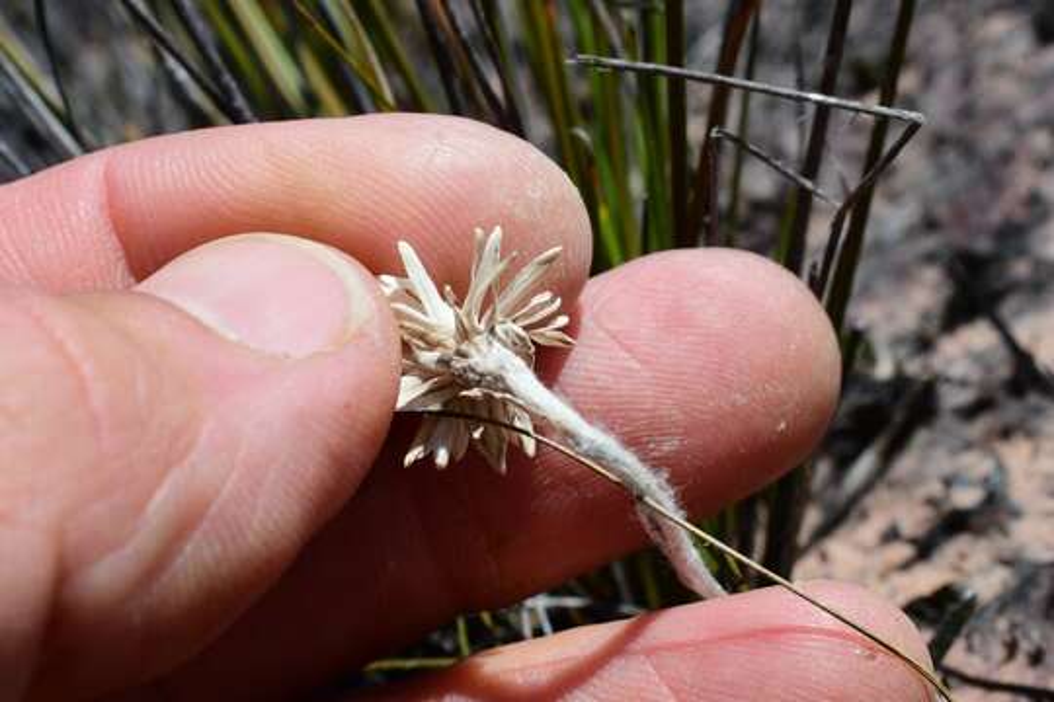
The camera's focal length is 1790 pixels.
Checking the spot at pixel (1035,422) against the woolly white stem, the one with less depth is the woolly white stem.
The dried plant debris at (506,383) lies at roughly 91 millimetres from the camera.
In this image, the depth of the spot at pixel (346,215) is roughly 100 millimetres.
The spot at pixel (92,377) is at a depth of 82 millimetres.
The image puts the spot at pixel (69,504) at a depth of 81 millimetres.
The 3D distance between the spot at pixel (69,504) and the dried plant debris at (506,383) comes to 23 millimetres.
